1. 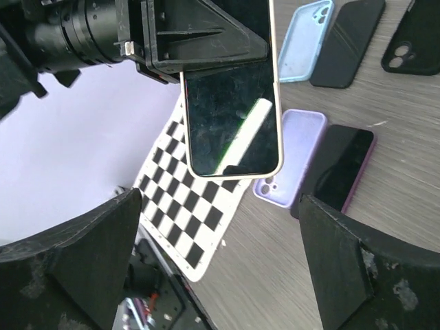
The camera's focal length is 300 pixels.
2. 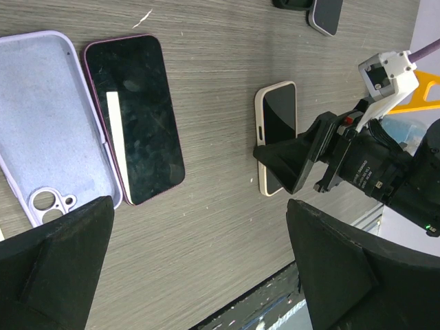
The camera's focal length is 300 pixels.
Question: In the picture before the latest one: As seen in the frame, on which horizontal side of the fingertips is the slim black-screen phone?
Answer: right

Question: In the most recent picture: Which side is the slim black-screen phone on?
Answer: left

